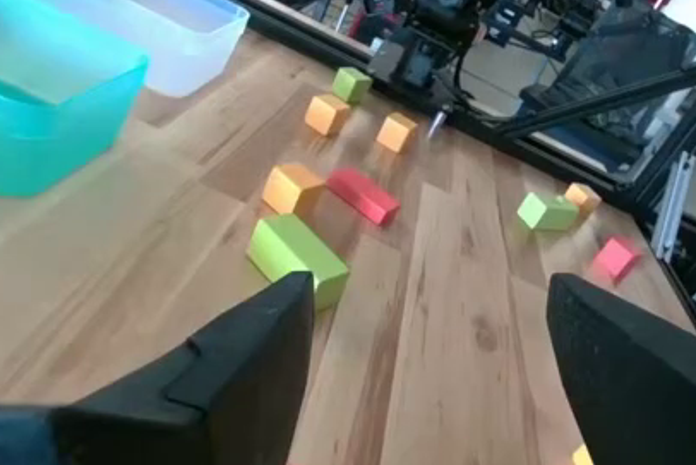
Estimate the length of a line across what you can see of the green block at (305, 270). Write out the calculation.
Actual size ≈ 6.9 cm
Opposite edges: (258, 223), (337, 302)
Size in the image = √((337 − 258)² + (302 − 223)²) = 112 px
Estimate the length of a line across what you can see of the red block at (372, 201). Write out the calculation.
Actual size ≈ 6.4 cm
Opposite edges: (334, 172), (393, 217)
Size in the image = √((393 − 334)² + (217 − 172)²) = 74 px
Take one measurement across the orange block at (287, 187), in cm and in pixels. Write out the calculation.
Actual size ≈ 3.9 cm
Opposite edges: (267, 178), (316, 200)
Size in the image = √((316 − 267)² + (200 − 178)²) = 54 px
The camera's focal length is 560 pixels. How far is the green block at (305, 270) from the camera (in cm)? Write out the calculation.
Distance = focal length × actual size / size in the image = 560 × 6.9 / 112 = 34.5 cm
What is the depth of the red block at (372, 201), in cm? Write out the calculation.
Distance = focal length × actual size / size in the image = 560 × 6.4 / 74 = 48.4 cm
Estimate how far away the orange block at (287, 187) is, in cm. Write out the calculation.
Distance = focal length × actual size / size in the image = 560 × 3.9 / 54 = 40.4 cm
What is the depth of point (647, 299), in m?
0.577
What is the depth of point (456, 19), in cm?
61.4
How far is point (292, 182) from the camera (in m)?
0.400
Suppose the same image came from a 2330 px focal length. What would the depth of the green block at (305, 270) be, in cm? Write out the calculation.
Distance = focal length × actual size / size in the image = 2330 × 6.9 / 112 = 143.5 cm
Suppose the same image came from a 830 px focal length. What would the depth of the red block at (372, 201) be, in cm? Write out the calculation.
Distance = focal length × actual size / size in the image = 830 × 6.4 / 74 = 71.8 cm
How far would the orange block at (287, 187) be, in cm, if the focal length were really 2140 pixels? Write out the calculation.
Distance = focal length × actual size / size in the image = 2140 × 3.9 / 54 = 154.6 cm
